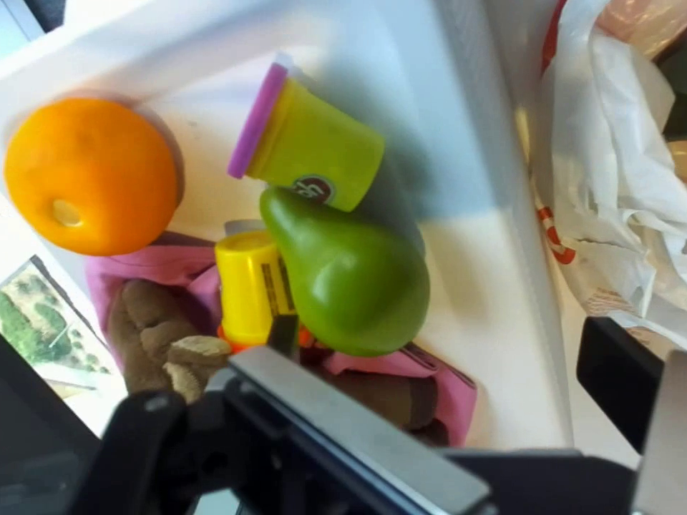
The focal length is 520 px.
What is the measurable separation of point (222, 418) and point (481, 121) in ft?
0.556

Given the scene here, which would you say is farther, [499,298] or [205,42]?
[499,298]

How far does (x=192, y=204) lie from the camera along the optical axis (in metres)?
0.285

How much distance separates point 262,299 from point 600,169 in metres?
0.186

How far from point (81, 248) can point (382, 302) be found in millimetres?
144

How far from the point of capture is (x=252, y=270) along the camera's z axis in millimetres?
252

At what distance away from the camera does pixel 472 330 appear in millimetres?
292

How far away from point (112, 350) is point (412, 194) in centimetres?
18.7

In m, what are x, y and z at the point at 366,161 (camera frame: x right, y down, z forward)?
(0.009, -0.038, 0.210)

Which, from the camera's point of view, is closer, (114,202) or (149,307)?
(114,202)

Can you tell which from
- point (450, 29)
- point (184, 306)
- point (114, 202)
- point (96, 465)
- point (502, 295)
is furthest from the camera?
point (184, 306)

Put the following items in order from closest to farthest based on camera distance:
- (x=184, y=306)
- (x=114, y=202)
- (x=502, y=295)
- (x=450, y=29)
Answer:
(x=450, y=29) → (x=114, y=202) → (x=502, y=295) → (x=184, y=306)

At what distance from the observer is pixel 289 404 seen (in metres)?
0.099

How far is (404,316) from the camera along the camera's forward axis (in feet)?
0.757

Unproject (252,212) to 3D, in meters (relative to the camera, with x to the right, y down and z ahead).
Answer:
(-0.048, -0.024, 0.280)

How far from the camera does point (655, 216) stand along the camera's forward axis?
267 mm

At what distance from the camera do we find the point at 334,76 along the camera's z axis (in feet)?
0.741

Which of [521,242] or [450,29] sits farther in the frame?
[521,242]

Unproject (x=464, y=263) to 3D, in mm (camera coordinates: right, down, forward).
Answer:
(61, 3, 265)

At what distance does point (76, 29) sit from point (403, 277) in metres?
0.182

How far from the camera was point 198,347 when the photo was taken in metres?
0.257

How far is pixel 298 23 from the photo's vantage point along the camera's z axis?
0.214m

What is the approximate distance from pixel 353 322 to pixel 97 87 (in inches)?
6.46
